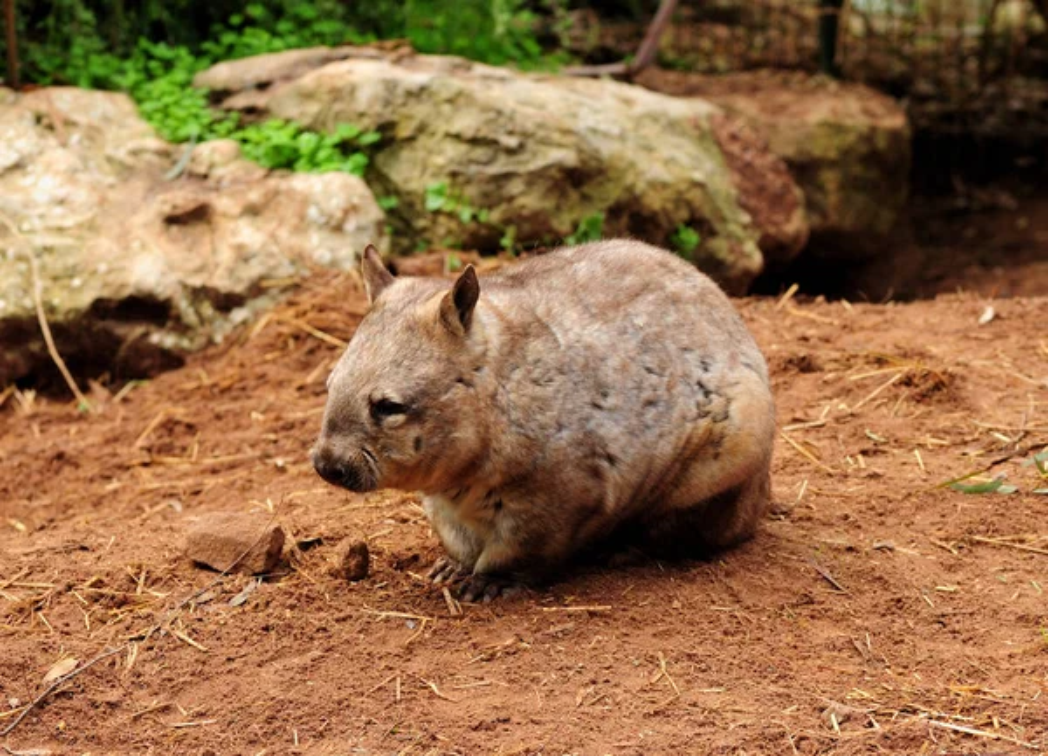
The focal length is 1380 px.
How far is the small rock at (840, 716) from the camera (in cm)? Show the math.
Endpoints: (822, 704), (862, 717)
Real size ≈ 10.8 cm
Size in the image = √((862 − 822)² + (717 − 704)²) = 42 px
Distance from the camera = focal length × real size / size in the image = 1380 × 10.8 / 42 = 354.9 cm
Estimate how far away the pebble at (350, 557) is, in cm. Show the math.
Endpoints: (351, 539), (351, 581)
Real size ≈ 13.5 cm
Size in the image = 581 − 539 = 42 px
Distance from the camera = focal length × real size / size in the image = 1380 × 13.5 / 42 = 443.6 cm
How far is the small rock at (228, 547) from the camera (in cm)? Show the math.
Endpoints: (183, 543), (286, 543)
Real size ≈ 33.3 cm
Size in the image = 286 − 183 = 103 px
Distance from the camera = focal length × real size / size in the image = 1380 × 33.3 / 103 = 446.2 cm
